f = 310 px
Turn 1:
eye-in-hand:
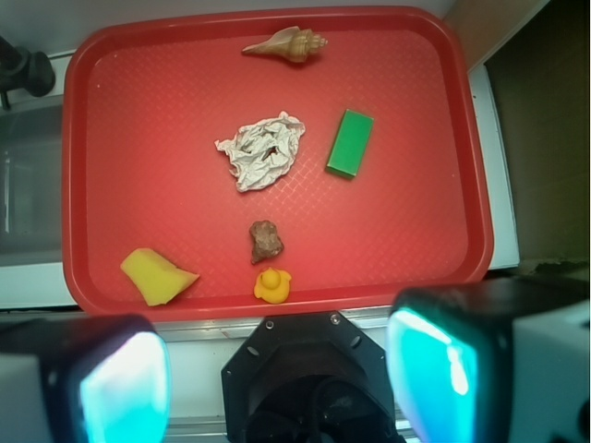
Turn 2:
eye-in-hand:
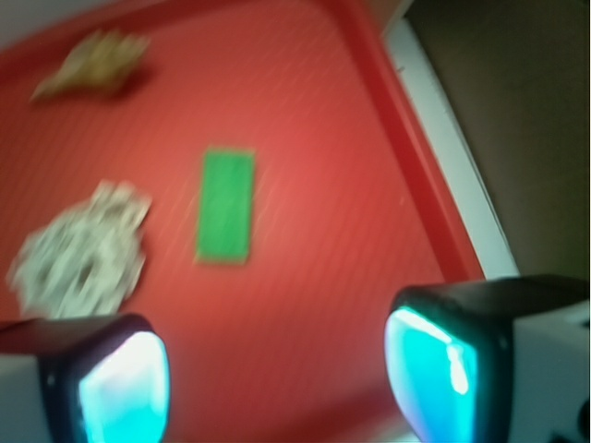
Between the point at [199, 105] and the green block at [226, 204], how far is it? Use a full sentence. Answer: A straight line from the green block at [226, 204] to the point at [199, 105] would be 3.1 inches long.
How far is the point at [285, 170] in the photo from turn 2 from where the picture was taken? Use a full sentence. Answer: The distance from the camera to the point at [285, 170] in the photo from turn 2 is 8.8 inches.
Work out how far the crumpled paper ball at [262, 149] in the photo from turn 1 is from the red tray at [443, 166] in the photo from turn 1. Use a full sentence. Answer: The distance of the crumpled paper ball at [262, 149] in the photo from turn 1 from the red tray at [443, 166] in the photo from turn 1 is about 8.0 inches.
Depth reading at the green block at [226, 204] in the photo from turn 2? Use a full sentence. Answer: The range from the camera to the green block at [226, 204] in the photo from turn 2 is 8.3 inches.
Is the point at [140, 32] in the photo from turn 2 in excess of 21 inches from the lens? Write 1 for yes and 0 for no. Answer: 0
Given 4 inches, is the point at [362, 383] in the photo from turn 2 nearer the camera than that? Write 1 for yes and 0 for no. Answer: 0
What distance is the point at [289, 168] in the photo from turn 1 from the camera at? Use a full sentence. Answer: The photo places the point at [289, 168] in the photo from turn 1 at a depth of 13.1 inches.
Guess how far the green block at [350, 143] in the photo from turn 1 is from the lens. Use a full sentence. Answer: The distance from the camera to the green block at [350, 143] in the photo from turn 1 is 12.9 inches.
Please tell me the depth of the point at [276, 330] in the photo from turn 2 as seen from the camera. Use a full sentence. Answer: Measured from the camera, the point at [276, 330] in the photo from turn 2 is 8.2 inches away.
